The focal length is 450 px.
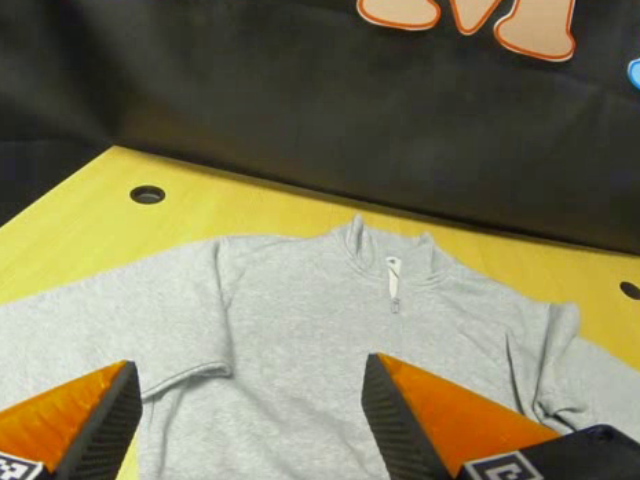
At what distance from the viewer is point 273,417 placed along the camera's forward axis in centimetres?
34.7

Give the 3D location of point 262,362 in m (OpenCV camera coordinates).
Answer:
(-0.052, 0.136, 0.412)

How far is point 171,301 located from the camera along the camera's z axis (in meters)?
0.447

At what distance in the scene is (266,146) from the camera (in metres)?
0.652

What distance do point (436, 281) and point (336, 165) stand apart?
24.9 cm

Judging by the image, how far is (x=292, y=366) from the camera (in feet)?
1.358

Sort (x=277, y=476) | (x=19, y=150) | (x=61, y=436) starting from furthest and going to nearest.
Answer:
(x=19, y=150)
(x=277, y=476)
(x=61, y=436)

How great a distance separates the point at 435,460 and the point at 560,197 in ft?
2.141

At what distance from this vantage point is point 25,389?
30.5 centimetres

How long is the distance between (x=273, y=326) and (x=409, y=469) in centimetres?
36.5

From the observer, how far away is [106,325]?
0.399 m

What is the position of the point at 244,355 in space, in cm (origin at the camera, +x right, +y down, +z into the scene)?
(-7.0, 13.0, 41.4)

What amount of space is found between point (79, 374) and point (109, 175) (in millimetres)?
423

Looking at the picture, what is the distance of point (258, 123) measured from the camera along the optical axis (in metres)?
0.624

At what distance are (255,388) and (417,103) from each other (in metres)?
0.454

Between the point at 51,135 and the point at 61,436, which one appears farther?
the point at 51,135

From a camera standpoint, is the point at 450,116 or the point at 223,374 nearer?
the point at 223,374

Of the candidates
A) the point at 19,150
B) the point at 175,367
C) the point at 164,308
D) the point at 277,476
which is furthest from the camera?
the point at 19,150

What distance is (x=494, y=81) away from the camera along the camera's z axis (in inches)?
20.98

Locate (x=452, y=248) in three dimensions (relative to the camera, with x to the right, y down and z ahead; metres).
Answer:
(0.195, 0.018, 0.632)

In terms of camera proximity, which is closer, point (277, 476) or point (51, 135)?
point (277, 476)

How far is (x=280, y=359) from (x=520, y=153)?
0.465 meters

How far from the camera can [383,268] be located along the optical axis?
560 mm
